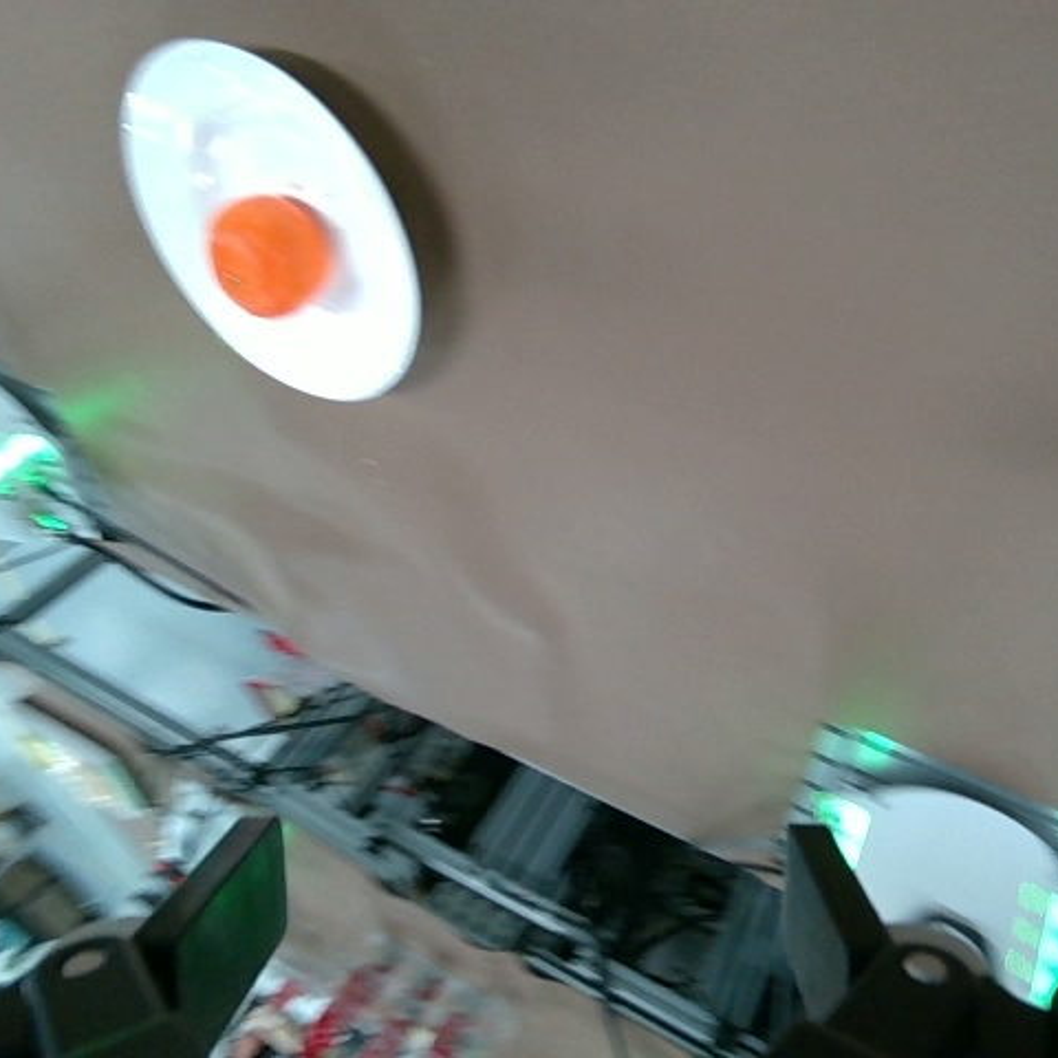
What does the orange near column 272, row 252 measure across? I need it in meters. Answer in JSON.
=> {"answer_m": 0.071}
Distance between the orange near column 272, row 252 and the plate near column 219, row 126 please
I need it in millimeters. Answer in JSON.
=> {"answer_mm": 85}
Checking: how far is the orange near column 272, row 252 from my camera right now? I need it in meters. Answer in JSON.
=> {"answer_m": 0.508}
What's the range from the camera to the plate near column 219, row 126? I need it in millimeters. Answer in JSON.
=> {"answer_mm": 512}
